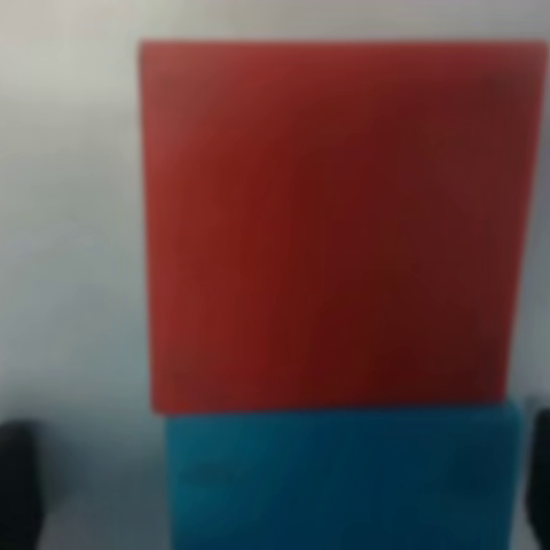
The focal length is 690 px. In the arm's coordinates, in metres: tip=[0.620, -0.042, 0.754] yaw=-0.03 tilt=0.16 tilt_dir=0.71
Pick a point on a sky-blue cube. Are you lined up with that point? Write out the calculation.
Sky-blue cube: at (343, 481)
Where the gripper would land: (275, 456)
Error right in the image ≈ 0.010 m
Error up in the image ≈ 0.000 m
Image right, in the arm's axes = (cos(yaw), sin(yaw)) = (cos(-0.03), sin(-0.03)) = (1.000, -0.030)
Image up, in the arm's axes = (-sin(yaw), cos(yaw)) = (0.030, 1.000)
Move = error right × image right + error up × image up = 0.010 × (1.000, -0.030) + 0.000 × (0.030, 1.000) = (0.010, 0.000) m
Target = tip + move = (0.620, -0.042) + (0.010, 0.000) = (0.630, -0.042) m
Length of the move = √(0.010² + 0.000²) = 0.010 m
Lined up (within 0.02 m)? 0.010 < 0.02, so yes
